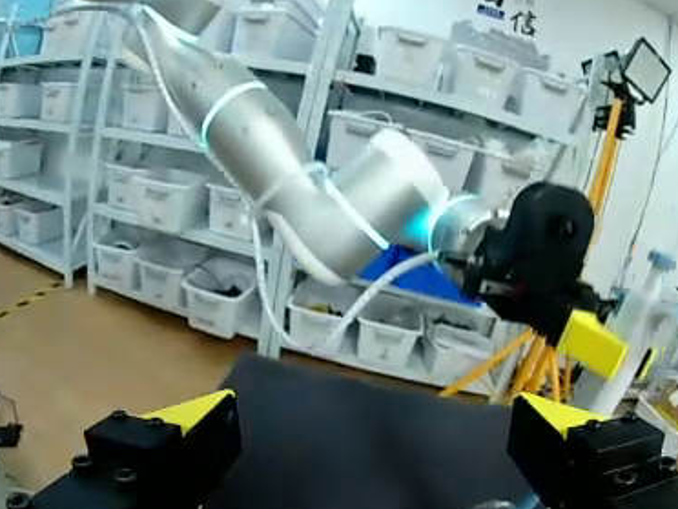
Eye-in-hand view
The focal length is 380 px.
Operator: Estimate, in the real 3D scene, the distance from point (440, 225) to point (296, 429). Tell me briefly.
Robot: Looks like 11.4 inches.
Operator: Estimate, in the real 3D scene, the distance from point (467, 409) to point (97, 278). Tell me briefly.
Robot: Looks like 83.8 inches.
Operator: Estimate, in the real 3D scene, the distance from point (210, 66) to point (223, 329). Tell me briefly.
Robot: Looks like 58.5 inches.
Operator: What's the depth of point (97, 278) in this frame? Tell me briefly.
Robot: Point (97, 278) sits about 75.5 inches away.
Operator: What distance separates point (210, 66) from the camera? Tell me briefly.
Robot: Estimated at 16.0 inches.
